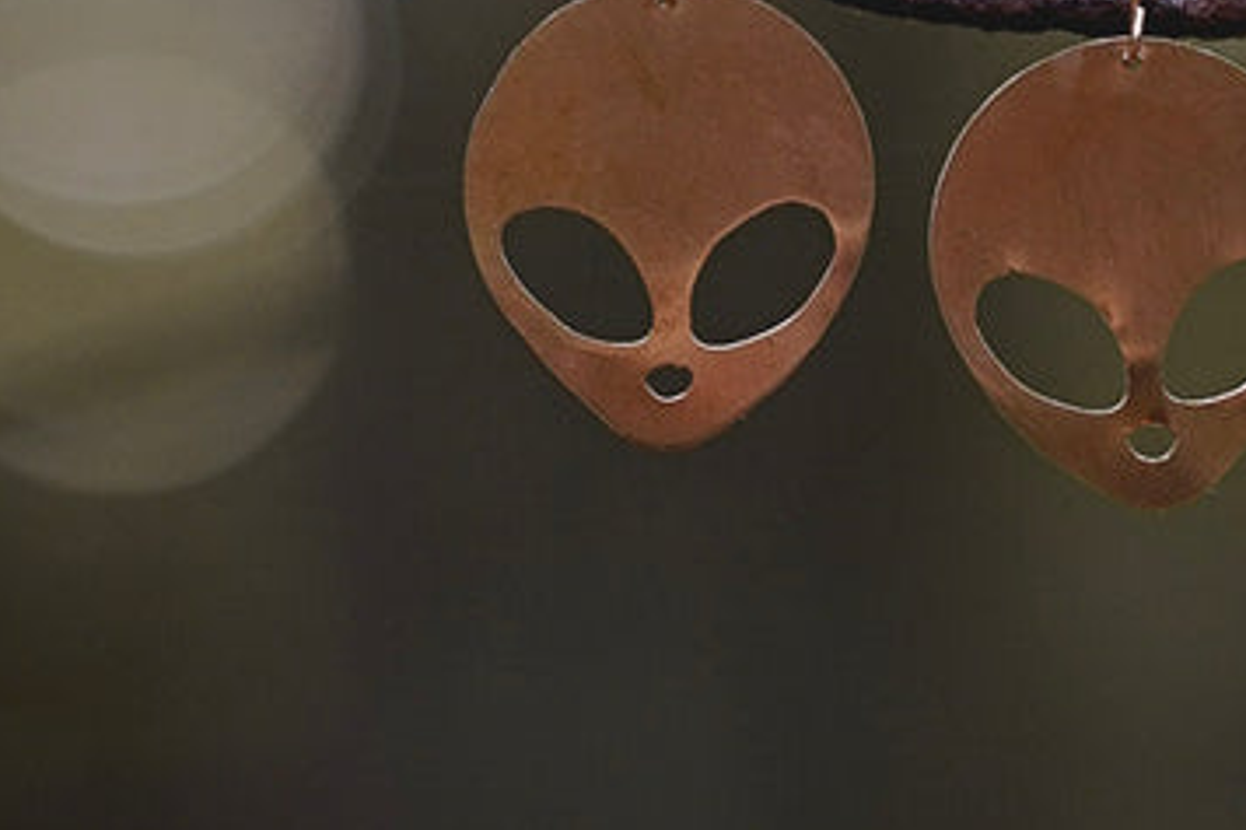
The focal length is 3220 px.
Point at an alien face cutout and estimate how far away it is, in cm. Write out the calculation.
Location: (1135, 246)
Edges: (1118, 40), (1156, 509)
Size in pixels = √((1156 - 1118)² + (509 - 40)²) = 471 px
Physical size ≈ 3.6 cm
Depth = focal length · physical size / size in pixels = 3220 · 3.6 / 471 = 24.6 cm
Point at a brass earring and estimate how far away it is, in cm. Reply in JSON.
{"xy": [670, 187], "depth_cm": 24.6}
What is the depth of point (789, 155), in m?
0.24
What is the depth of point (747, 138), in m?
0.25
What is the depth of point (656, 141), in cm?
24.6
